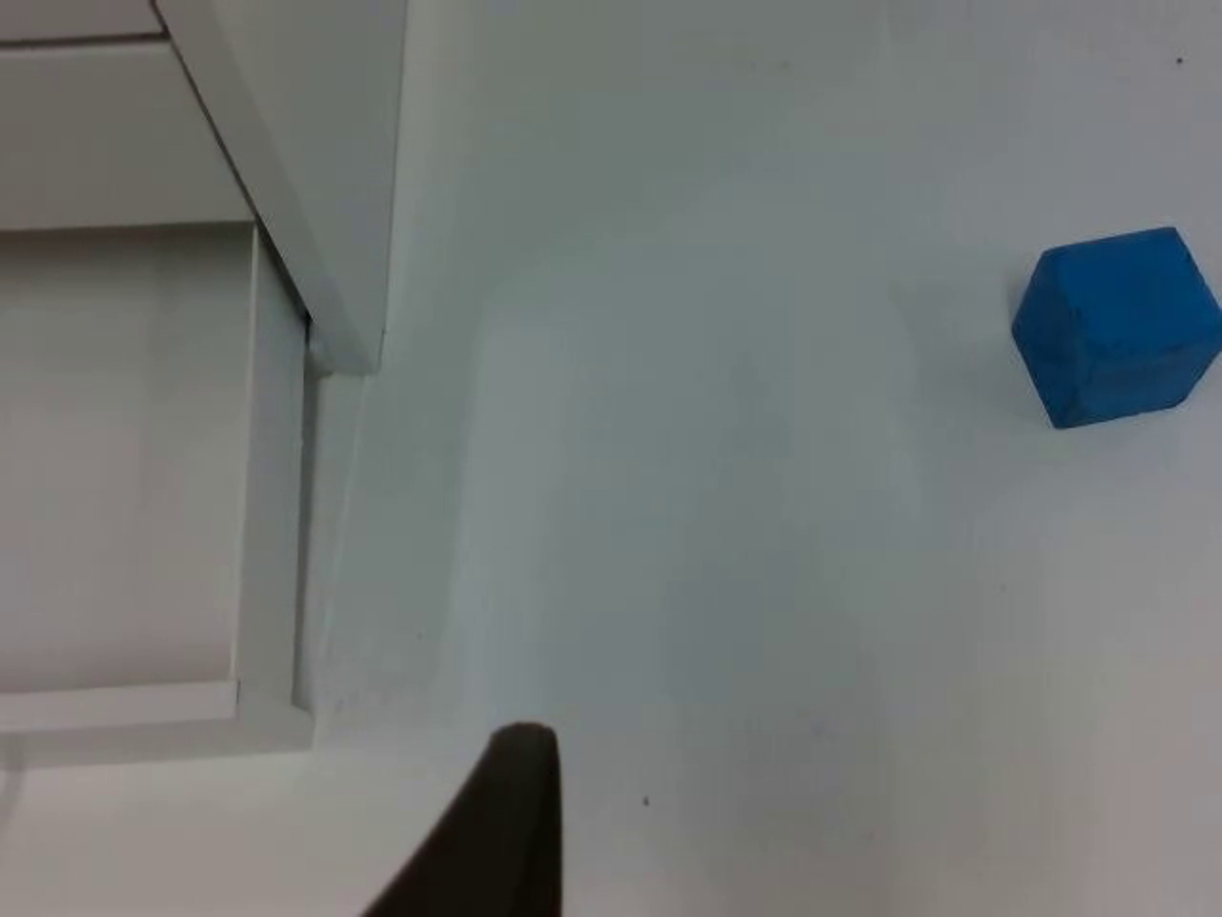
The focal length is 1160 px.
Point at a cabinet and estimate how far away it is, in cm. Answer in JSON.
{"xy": [308, 155], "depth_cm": 39.2}
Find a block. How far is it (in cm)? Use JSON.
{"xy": [1117, 325], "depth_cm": 40.5}
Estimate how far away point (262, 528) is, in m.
0.39
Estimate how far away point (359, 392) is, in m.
0.47
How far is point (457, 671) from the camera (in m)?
0.42
